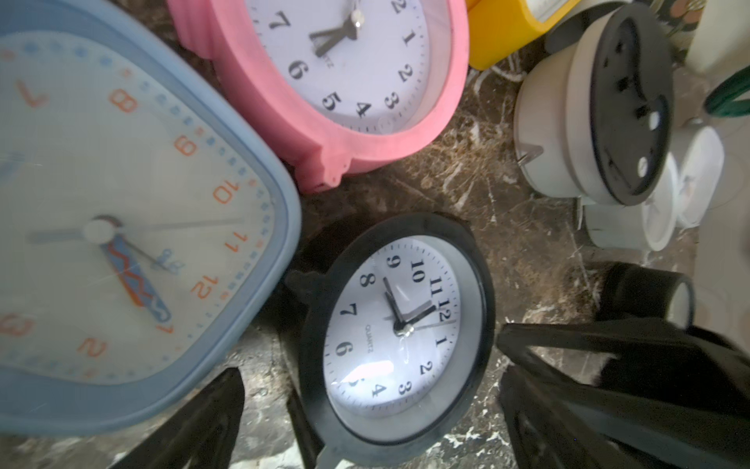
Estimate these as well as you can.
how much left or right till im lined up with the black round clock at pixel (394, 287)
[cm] Roughly 1.0 centimetres right for the black round clock at pixel (394, 287).
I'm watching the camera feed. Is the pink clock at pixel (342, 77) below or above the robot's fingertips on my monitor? The pink clock at pixel (342, 77) appears above the robot's fingertips in the image.
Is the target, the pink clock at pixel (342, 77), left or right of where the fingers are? Going by the photo, left.
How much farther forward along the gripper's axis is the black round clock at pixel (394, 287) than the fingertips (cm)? 3.5 centimetres.
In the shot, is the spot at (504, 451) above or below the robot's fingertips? The spot at (504, 451) appears below the robot's fingertips in the shot.
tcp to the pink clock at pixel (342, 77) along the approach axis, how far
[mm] That'd be 60 millimetres.
